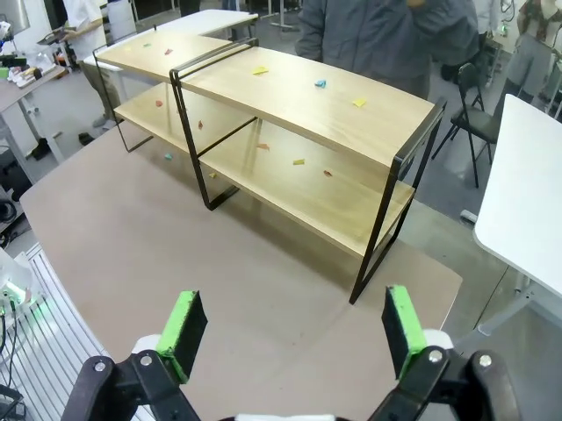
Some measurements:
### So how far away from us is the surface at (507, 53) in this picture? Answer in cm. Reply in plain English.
Looks like 314.1 centimetres.

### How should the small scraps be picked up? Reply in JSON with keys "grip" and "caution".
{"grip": "light pinch between the fingertips", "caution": "avoid pressing hard on or bumping the shelf"}

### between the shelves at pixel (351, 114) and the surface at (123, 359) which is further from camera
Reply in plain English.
Probably the surface at (123, 359).

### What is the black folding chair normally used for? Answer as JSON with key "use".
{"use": "sitting"}

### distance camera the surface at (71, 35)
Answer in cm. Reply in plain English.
171.0 centimetres.

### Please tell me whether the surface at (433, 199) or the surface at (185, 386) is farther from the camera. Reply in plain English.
The surface at (433, 199) is farther.

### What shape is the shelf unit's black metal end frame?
A four-sided loop

